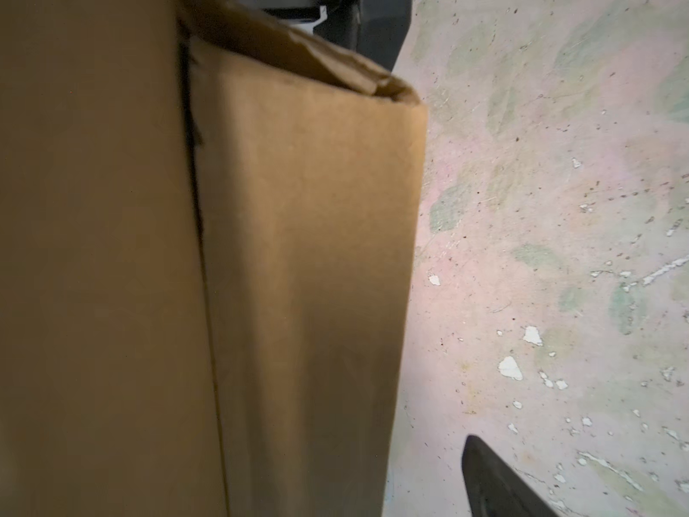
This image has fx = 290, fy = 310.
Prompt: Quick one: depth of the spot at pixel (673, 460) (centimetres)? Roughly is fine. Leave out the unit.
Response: 19

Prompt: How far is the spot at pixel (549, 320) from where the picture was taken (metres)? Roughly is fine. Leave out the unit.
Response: 0.23

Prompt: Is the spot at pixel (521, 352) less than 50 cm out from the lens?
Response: yes

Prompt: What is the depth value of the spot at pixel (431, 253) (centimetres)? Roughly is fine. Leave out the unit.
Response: 29

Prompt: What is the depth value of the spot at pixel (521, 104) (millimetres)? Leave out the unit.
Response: 234

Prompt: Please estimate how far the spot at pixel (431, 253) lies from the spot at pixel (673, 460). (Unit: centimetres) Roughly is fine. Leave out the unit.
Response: 22

